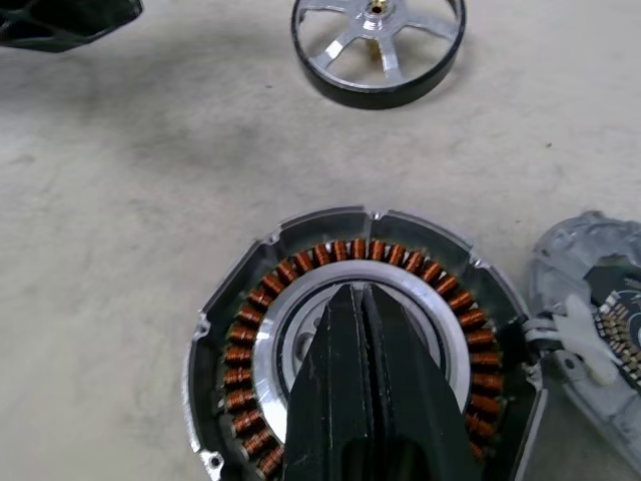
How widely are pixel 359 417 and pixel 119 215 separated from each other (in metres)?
0.144

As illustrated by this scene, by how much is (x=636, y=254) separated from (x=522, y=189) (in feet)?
0.153

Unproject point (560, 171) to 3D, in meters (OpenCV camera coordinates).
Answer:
(0.104, -0.029, 0.166)

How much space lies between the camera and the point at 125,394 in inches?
4.98

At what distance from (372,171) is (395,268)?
0.225 ft

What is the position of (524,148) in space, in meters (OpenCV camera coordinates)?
(0.093, -0.041, 0.174)

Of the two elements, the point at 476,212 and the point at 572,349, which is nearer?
the point at 572,349

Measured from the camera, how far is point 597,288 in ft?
0.385

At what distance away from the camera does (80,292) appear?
14.7cm

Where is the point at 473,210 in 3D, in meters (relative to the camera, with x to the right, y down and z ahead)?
(0.063, -0.012, 0.158)

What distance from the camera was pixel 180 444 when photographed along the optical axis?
11.8 centimetres

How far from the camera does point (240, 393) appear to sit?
10.9 centimetres

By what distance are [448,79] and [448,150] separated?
53 mm

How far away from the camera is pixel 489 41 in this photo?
220 mm

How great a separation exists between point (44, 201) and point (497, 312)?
185 mm

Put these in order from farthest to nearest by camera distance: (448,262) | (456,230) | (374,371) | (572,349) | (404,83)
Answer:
(404,83)
(456,230)
(448,262)
(572,349)
(374,371)

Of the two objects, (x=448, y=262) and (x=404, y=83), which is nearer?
(x=448, y=262)

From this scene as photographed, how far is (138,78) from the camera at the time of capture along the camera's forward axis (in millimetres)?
217

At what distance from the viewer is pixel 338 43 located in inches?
7.49

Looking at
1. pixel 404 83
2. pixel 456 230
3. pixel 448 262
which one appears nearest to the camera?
pixel 448 262

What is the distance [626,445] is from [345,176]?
126 mm

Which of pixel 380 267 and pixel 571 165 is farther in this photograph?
pixel 571 165

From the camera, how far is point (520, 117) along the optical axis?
0.185m
